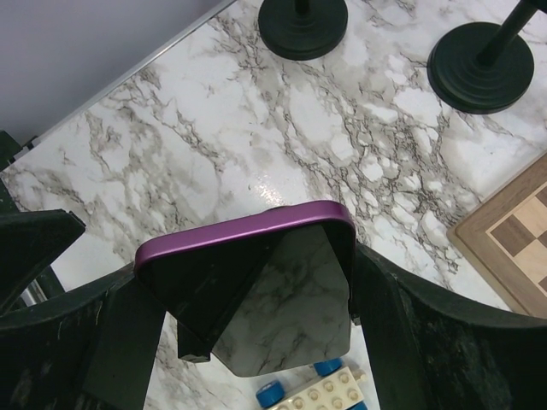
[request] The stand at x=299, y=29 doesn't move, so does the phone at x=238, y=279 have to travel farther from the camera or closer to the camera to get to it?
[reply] farther
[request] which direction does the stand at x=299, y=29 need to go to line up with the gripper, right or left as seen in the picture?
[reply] left
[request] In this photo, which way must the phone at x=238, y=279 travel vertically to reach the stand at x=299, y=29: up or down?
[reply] up
